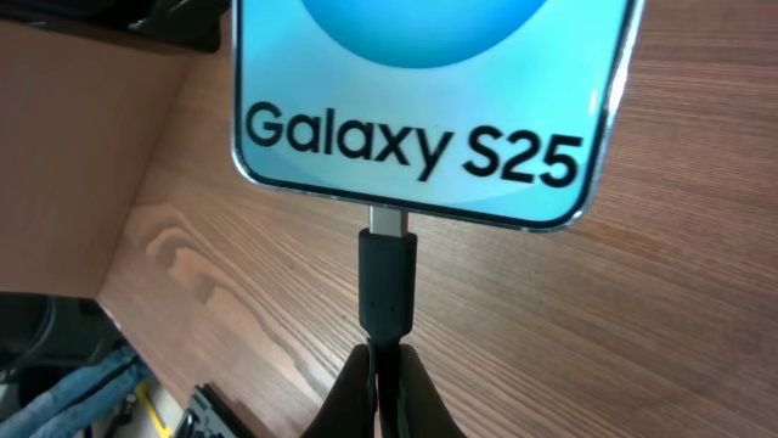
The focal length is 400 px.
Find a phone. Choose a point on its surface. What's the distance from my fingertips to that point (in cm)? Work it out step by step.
Where the fingertips would meet: pixel (384, 363), depth ≈ 9.5 cm
Phone: pixel (426, 105), depth ≈ 6.9 cm
Forward = object depth - fingertip depth = 6.9 - 9.5 = -2.6 cm
Right of the fingertips ≈ 0.7 cm
Down from the fingertips ≈ -5.5 cm
Distance = √(forward² + right² + down²) = √((-2.6)² + 0.7² + (-5.5)²) = 6.1 cm
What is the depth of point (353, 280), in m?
0.439
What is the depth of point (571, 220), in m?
0.067
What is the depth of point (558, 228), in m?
0.068
